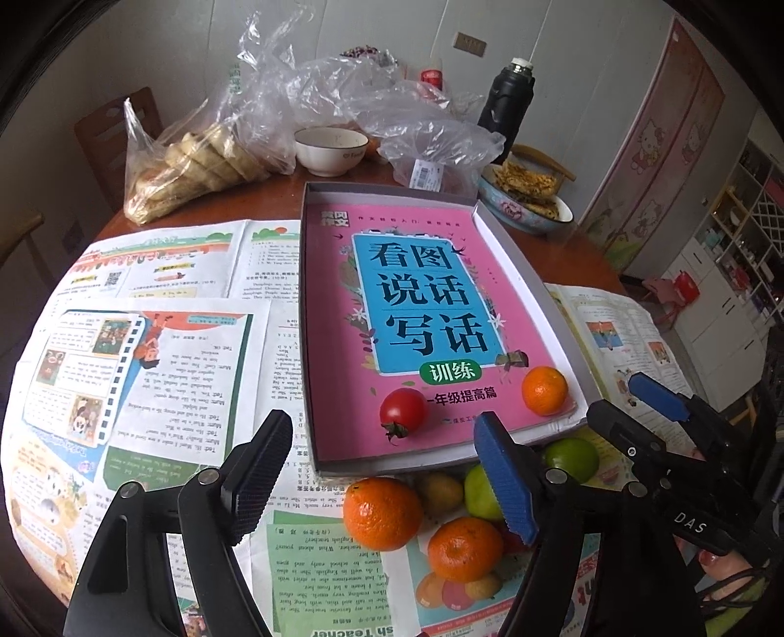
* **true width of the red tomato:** 3.0 centimetres
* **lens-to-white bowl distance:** 34.2 centimetres
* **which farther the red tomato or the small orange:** The small orange
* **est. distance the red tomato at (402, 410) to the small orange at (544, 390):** 10.9 centimetres
